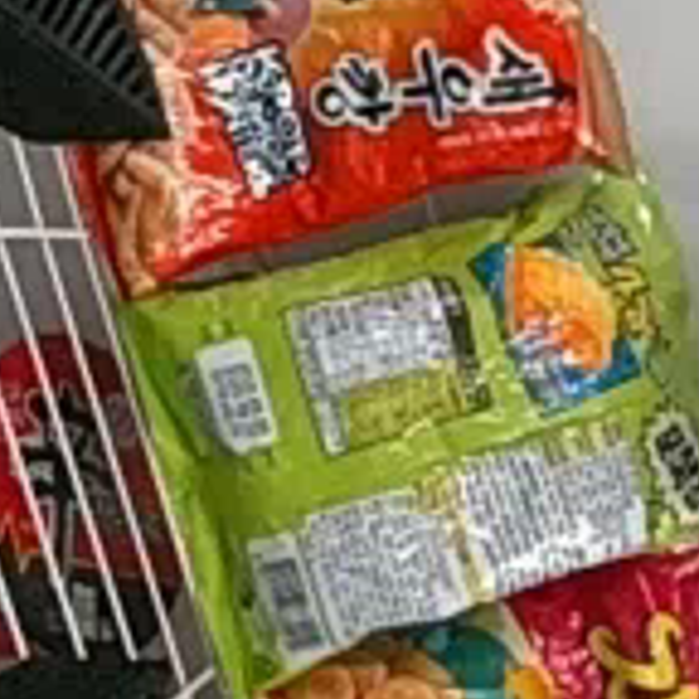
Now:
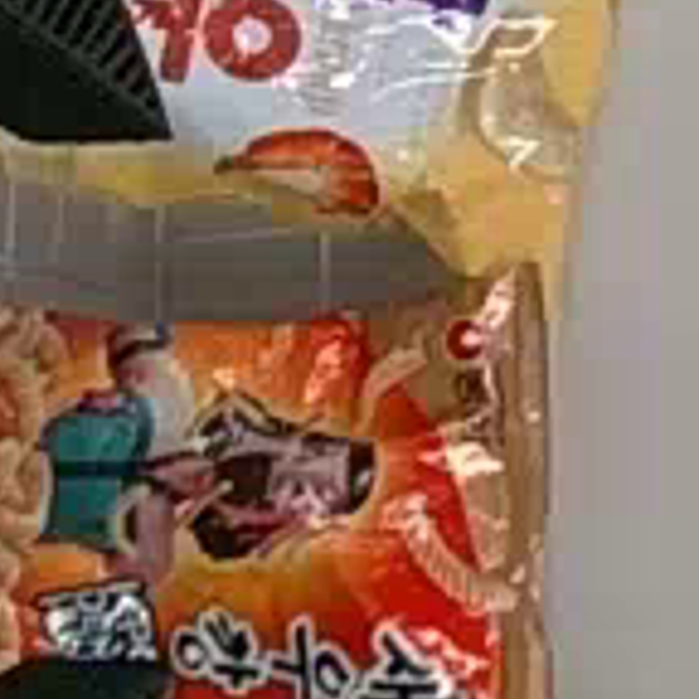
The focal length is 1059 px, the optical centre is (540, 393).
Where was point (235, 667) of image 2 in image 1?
[371, 106]
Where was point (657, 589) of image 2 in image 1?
[667, 14]
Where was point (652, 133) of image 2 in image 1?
out of view
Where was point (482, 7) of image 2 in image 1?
out of view
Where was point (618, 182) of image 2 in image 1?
out of view
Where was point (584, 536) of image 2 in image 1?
out of view
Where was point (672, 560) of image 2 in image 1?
out of view
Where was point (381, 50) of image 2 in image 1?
out of view
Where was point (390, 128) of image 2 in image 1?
out of view
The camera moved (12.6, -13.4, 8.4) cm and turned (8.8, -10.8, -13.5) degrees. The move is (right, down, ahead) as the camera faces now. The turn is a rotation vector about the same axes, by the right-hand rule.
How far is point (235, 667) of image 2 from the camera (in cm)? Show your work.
In image 1: (371, 106)
Lens distortion: small
Corrected for the turn = (371, 106) rotated by (-8.8, 10.8, 13.5) degrees = (623, 268)
Shift in y = 268 - 667 = -399 px
Pixels from centre = 268 - 393 = -125 px
Depth = (focal length * move down - pixels from centre * move ahead) / shift = (1059 * (-13.4) - (-125) * 8.4) / (-399) = (-14190.6 - (-1050)) / (-399) = -13140.6 / (-399) = 32.9 cm
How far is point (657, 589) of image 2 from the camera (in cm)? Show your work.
In image 1: (667, 14)
Lens distortion: small
Corrected for the turn = (667, 14) rotated by (-8.8, 10.8, 13.5) degrees = (934, 238)
Shift in y = 238 - 589 = -351 px
Pixels from centre = 238 - 393 = -155 px
Depth = (focal length * move down - pixels from centre * move ahead) / shift = (1059 * (-13.4) - (-155) * 8.4) / (-351) = (-14190.6 - (-1302)) / (-351) = -12888.6 / (-351) = 36.7 cm
